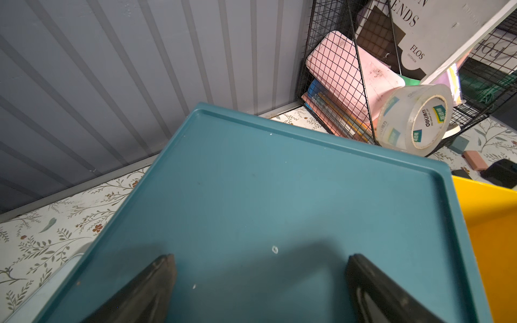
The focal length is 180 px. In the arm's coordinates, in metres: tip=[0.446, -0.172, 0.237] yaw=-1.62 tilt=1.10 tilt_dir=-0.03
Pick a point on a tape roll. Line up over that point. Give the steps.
Tape roll: pixel (415, 115)
Where the gripper would land: (258, 263)
Offset right in the picture ≈ 0.234 m
Offset up in the picture ≈ 0.194 m
Picture right, in the arm's axes = (cos(yaw), sin(yaw)) = (cos(-1.62), sin(-1.62)) = (-0.049, -0.999)
Picture up, in the arm's axes = (-sin(yaw), cos(yaw)) = (0.999, -0.049)
Move = offset right · picture right + offset up · picture up = 0.234 · (-0.049, -0.999) + 0.194 · (0.999, -0.049) = (0.182, -0.243) m
New position = tip + move = (0.446, -0.172) + (0.182, -0.243) = (0.628, -0.415) m
Length of the move = √(0.182² + (-0.243)²) = 0.304 m
Lined up before moving (within 0.02 m)? 0.304 ≥ 0.02, so no
